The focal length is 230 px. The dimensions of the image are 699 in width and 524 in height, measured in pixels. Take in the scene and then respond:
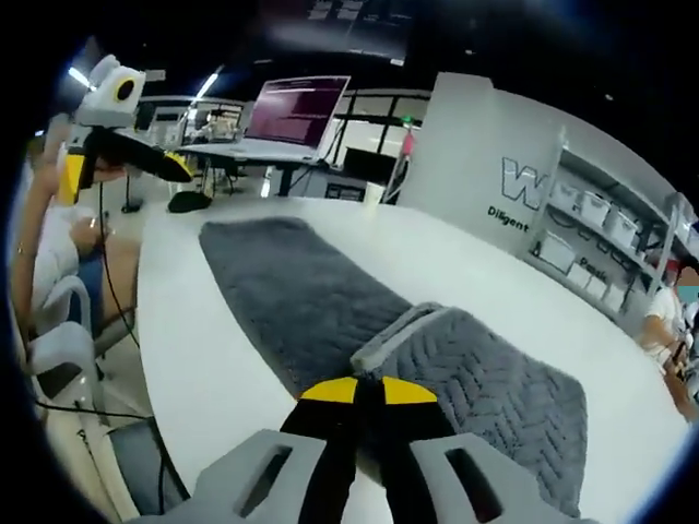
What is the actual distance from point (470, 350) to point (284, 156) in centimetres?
48.5

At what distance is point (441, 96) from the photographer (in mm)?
2225

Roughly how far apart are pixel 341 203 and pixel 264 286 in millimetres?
615

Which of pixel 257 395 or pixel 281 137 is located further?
pixel 281 137

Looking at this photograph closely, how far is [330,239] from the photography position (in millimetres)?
412

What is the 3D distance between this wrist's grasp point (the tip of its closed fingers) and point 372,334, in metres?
0.06

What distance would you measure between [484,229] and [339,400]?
9.228 ft

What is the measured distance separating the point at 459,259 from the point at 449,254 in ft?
0.09

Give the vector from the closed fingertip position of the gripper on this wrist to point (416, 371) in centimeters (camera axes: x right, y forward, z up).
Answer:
(2.7, 2.1, -1.6)

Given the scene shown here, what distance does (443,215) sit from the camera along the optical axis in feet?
8.75

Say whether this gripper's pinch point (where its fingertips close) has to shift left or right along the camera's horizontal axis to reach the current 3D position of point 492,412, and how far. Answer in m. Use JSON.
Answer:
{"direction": "right", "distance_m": 0.077}

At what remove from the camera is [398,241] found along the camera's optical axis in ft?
1.71

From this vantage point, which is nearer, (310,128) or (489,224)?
(310,128)

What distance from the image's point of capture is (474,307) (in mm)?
323

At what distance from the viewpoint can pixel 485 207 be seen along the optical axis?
93.13 inches

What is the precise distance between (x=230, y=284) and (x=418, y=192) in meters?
2.90

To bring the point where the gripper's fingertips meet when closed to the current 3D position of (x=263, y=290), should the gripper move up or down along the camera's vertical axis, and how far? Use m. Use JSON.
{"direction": "up", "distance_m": 0.037}

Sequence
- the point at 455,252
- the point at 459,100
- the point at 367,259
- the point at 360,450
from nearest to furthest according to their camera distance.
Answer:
the point at 360,450, the point at 367,259, the point at 455,252, the point at 459,100

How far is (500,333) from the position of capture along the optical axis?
271 mm

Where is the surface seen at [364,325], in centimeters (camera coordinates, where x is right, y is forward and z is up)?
(0.2, 19.9, -4.8)

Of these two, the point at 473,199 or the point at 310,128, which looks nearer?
the point at 310,128

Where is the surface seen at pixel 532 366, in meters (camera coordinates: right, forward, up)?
(0.166, 0.165, -0.092)

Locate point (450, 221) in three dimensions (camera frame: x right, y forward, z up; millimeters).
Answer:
(1089, 2645, 617)

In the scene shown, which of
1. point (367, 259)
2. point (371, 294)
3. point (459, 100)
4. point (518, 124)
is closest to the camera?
point (371, 294)

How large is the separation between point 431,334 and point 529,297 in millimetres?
437

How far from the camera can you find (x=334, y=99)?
1.524 ft

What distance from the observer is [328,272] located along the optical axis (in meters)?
0.27
